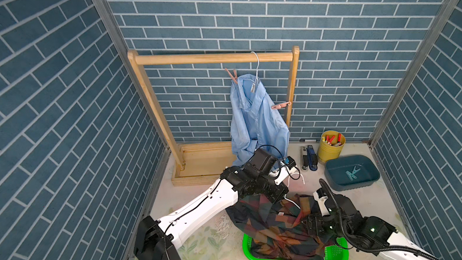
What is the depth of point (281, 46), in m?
0.87
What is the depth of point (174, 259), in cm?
44.2
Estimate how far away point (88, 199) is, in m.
0.70
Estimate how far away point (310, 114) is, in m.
1.12
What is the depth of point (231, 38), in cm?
84.4
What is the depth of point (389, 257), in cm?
50.7
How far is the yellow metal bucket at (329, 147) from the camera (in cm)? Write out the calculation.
Actual span ≈ 18.1 cm
Endpoints: (322, 164), (336, 130)
Span in the image = √((336 - 322)² + (164 - 130)²) = 37 px
Focal length ≈ 220 px
Depth = focal length × actual span / span in the image = 220 × 18.1 / 37 = 107.6 cm
